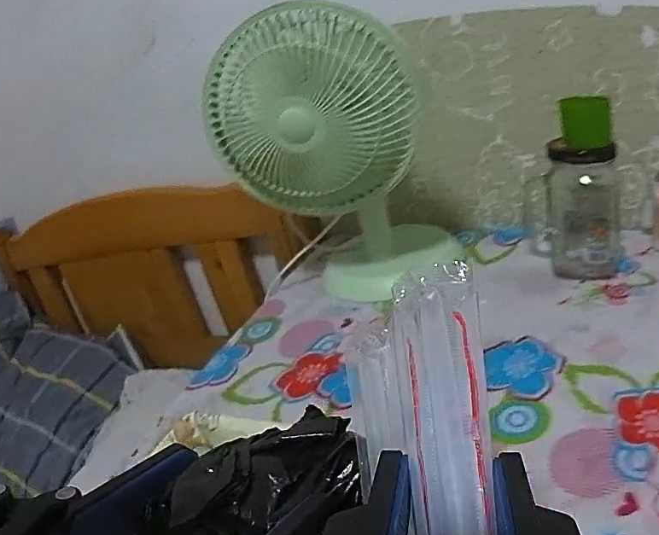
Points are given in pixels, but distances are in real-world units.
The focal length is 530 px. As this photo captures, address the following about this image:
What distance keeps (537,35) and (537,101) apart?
0.277 feet

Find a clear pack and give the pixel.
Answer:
[445,452]

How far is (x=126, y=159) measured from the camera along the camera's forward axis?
90.3cm

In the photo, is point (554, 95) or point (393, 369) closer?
point (393, 369)

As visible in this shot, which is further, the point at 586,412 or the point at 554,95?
the point at 554,95

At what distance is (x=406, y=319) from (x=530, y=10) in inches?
21.64

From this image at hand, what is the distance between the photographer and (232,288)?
2.928ft

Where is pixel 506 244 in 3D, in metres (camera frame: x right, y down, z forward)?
(0.216, -0.031, 0.623)

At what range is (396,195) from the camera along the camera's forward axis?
723 millimetres

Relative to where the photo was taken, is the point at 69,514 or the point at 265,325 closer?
the point at 69,514

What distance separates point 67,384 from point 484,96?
2.862ft

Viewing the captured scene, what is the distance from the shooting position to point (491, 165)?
0.644 m

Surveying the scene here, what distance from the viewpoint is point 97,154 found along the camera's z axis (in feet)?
3.049

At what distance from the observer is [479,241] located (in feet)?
2.124

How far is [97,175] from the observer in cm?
95.4

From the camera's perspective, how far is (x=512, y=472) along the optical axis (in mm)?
100

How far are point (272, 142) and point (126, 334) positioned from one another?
2.462 feet

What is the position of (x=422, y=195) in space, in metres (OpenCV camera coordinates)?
(0.124, -0.098, 0.705)
